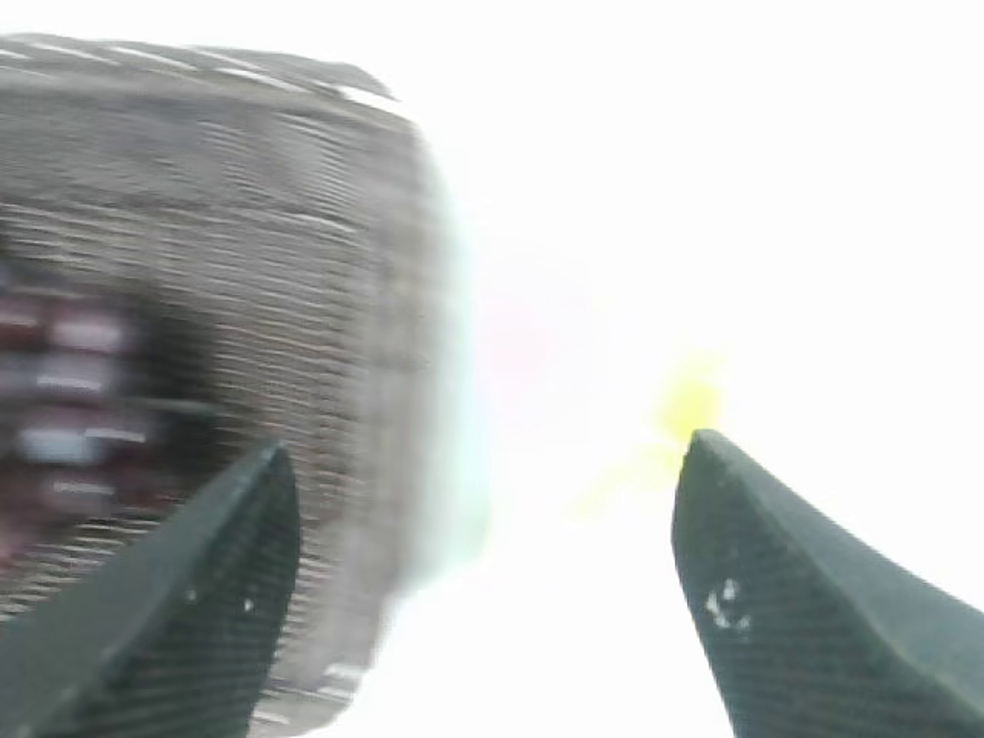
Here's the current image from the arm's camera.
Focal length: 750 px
How far to go forward till I'm level with the black basket @ [277, 232]?
about 187 millimeters
For alignment with the grape @ [62, 386], would you move the gripper left or right?
left
What's the depth of the grape @ [62, 386] in this frame?
about 274 millimeters
Where does the black basket @ [277, 232] sit, left or right, with respect to the gripper?
left
